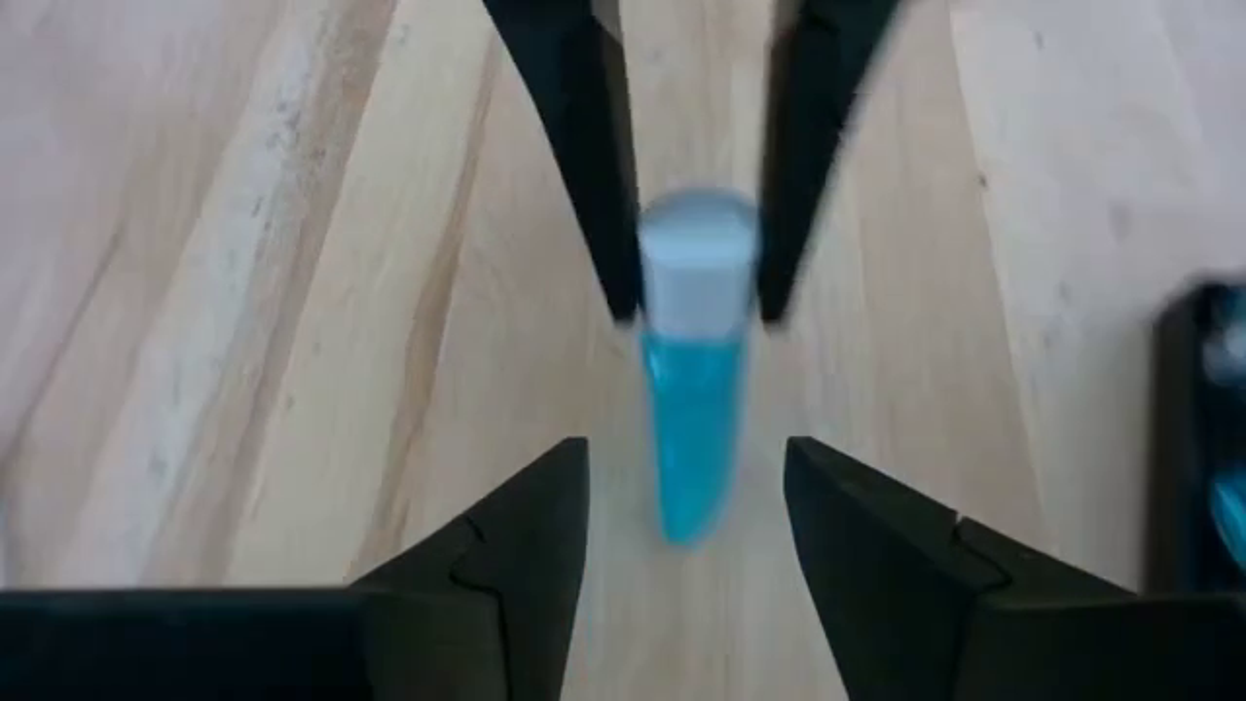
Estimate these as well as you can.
How about the small blue bottle, does it exceed 0.35 in across? Write 1 for yes and 0 for no.
1

